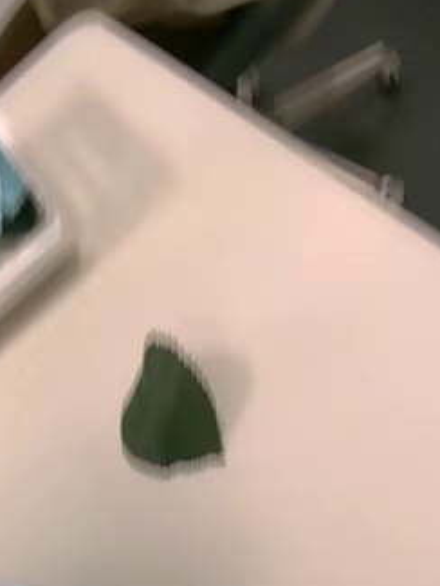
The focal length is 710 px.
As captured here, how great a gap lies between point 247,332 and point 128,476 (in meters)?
0.132

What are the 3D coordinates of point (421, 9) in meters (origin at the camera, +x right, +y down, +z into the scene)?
(0.523, -0.727, 1.948)

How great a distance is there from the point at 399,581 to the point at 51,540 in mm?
251

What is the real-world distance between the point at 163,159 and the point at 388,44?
1439 mm

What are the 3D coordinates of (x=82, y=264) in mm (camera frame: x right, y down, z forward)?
(-124, -24, 650)

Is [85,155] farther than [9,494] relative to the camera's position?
Yes

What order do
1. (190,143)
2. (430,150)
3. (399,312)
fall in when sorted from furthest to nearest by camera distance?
1. (430,150)
2. (190,143)
3. (399,312)

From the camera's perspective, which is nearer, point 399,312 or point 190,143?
point 399,312

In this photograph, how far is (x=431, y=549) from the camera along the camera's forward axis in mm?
356

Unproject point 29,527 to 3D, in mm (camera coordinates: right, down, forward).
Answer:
(-139, 170, 499)

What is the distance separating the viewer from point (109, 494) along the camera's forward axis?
48.1 cm

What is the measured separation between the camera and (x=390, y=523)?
37.5 cm

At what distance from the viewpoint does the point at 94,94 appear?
81.6cm

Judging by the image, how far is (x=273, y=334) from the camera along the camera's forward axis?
495 mm

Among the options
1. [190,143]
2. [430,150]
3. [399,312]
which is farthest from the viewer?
[430,150]

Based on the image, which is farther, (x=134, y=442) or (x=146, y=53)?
(x=146, y=53)

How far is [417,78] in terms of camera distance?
180.4 centimetres

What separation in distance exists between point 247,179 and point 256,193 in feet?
0.075

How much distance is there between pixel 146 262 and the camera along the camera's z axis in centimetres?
60.7

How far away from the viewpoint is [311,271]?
0.513 m

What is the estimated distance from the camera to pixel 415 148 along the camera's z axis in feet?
5.482

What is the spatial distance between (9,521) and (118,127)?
0.417 metres

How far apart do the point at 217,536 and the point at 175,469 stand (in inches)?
2.42
